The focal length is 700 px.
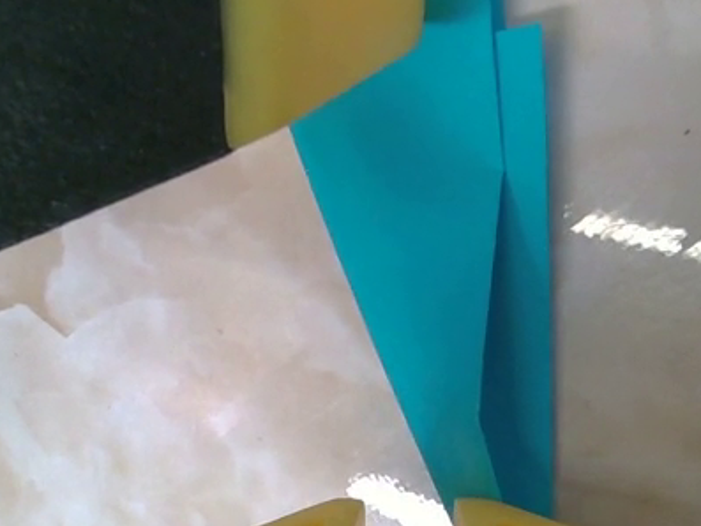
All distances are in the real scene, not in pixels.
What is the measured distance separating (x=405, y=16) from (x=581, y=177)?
3.0 centimetres

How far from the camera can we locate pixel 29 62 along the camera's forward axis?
40mm

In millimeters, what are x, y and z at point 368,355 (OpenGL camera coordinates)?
(3, -15, -109)

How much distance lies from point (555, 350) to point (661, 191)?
0.025 m

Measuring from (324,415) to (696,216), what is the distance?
6.5cm

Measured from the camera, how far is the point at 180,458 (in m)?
0.135

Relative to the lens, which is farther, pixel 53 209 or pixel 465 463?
pixel 465 463

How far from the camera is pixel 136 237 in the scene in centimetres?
13.7

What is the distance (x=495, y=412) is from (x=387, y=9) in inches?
2.18

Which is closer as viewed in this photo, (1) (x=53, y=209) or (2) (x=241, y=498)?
(1) (x=53, y=209)

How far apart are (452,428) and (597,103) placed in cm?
5.0

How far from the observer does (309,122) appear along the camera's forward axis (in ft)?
0.365

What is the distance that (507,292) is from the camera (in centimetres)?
9.4

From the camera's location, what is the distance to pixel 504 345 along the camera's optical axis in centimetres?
9.5

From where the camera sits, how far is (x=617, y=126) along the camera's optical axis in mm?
85

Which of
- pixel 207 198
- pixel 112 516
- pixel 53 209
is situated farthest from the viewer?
pixel 112 516

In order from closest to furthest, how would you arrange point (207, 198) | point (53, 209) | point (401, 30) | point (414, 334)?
point (53, 209), point (401, 30), point (414, 334), point (207, 198)

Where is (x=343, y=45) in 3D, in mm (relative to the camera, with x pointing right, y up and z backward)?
(-1, 21, -67)

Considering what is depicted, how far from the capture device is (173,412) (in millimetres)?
135

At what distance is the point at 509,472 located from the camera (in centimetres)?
9.6

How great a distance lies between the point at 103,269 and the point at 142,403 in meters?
0.028

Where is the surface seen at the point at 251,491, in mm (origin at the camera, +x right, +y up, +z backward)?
(-17, -41, -125)

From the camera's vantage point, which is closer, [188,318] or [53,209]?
[53,209]
